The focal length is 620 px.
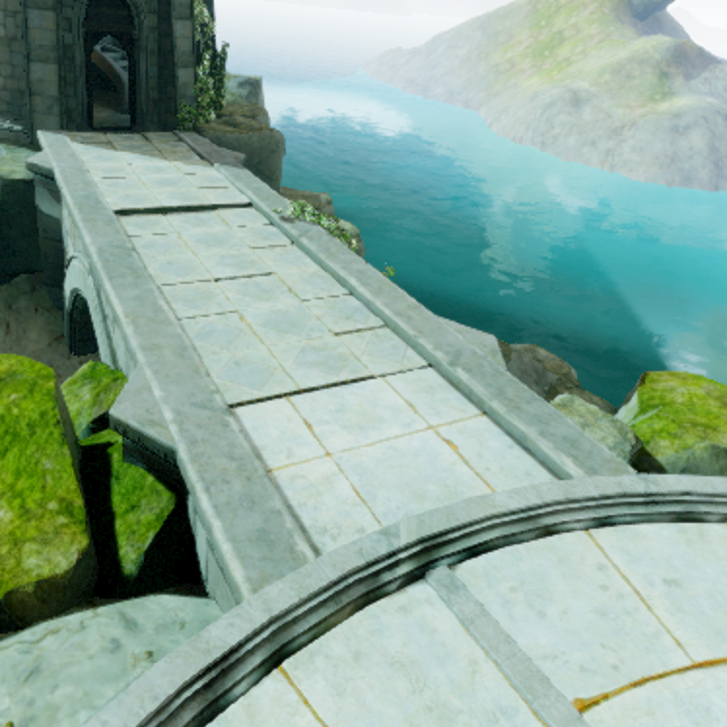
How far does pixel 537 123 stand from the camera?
45943mm

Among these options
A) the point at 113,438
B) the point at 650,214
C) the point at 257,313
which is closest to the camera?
the point at 113,438

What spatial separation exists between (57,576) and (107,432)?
2.61 m

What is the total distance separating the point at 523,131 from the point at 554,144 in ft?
9.94

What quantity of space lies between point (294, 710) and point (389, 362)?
4501 millimetres

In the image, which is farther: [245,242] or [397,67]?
[397,67]

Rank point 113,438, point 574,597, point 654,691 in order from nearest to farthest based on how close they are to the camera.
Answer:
point 654,691 < point 574,597 < point 113,438

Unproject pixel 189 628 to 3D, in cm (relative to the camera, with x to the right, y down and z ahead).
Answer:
(-149, 219, 540)

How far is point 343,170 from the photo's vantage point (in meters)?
52.9

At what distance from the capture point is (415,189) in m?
48.1

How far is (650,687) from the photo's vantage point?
492cm

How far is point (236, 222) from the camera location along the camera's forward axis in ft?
37.4

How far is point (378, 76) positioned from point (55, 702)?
244 ft

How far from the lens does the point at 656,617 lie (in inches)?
214

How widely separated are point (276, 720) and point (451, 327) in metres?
5.61

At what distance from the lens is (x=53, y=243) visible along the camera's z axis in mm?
13470

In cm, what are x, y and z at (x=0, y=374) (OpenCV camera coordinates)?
(-401, 11, 655)

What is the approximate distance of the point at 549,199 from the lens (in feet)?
139

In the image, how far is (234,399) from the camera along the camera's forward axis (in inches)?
271

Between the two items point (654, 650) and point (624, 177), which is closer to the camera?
point (654, 650)

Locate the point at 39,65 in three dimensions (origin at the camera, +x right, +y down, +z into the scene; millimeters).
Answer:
(-7965, -7341, 13809)

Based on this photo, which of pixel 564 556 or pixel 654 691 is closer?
pixel 654 691

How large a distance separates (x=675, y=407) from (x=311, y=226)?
7546 mm
